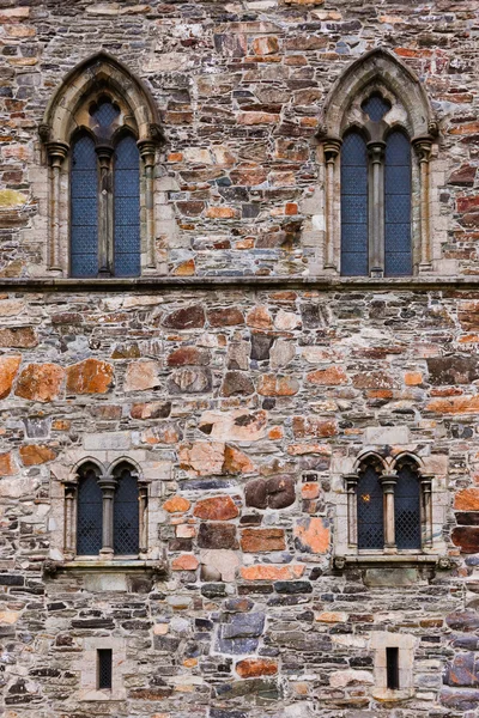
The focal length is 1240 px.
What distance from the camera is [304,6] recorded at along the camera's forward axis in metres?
12.3

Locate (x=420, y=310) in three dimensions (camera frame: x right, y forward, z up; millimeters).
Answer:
(1716, 11766, 459)

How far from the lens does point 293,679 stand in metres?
11.2

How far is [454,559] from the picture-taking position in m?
11.4

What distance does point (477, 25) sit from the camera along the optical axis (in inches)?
482

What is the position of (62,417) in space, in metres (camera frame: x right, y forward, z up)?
(-1.65, 11.65, -0.54)

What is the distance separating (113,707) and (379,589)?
8.61ft

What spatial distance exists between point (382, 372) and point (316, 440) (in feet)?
2.94

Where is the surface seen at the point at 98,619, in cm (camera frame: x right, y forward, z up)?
(-128, 1131, -237)

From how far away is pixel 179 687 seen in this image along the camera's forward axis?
11172 mm

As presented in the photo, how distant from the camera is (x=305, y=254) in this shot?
11.9 metres

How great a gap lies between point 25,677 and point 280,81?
6130 mm

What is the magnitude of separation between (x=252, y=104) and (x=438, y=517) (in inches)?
171

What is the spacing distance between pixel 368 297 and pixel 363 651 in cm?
327

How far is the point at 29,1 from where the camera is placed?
40.5ft

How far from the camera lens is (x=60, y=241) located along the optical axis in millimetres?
12070

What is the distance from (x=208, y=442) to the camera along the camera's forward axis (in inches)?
456

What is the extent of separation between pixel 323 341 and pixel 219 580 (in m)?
2.43
